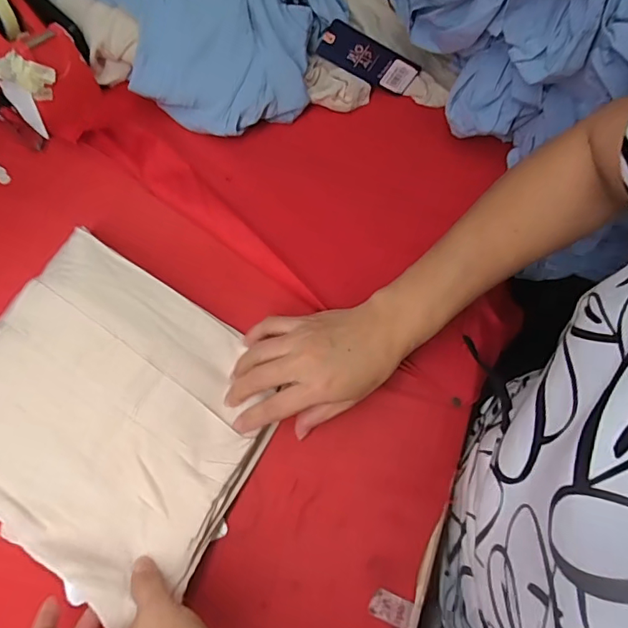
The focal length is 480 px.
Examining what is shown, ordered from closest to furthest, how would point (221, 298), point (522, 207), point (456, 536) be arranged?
1. point (522, 207)
2. point (456, 536)
3. point (221, 298)

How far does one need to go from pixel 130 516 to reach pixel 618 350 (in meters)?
0.334

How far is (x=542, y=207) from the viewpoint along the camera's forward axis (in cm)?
34.1

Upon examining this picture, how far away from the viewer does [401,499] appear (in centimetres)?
41.3

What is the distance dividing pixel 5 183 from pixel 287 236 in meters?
0.298

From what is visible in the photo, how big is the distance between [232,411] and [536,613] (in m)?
0.244

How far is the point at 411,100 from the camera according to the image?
552 millimetres

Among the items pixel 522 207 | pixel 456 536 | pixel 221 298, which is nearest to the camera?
pixel 522 207

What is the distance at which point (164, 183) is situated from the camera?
47.8 cm

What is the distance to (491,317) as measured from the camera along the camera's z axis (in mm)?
464

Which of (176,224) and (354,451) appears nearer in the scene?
(354,451)

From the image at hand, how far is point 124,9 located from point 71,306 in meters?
0.313

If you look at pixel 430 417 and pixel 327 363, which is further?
pixel 430 417

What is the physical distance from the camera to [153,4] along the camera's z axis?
0.453 meters

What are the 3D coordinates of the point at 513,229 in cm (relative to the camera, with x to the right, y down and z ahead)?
(14.6, -6.3, 35.2)

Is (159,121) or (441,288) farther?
(159,121)

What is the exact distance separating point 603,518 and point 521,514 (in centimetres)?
6.0

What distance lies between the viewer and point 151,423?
0.382 metres

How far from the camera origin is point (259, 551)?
0.386 meters

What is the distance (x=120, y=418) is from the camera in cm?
38.0

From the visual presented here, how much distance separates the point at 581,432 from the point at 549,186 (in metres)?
0.181

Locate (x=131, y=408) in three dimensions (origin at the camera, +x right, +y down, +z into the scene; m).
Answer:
(-0.147, 0.075, 0.383)

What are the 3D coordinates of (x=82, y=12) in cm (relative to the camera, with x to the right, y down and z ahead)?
(-24.3, -31.7, 46.4)
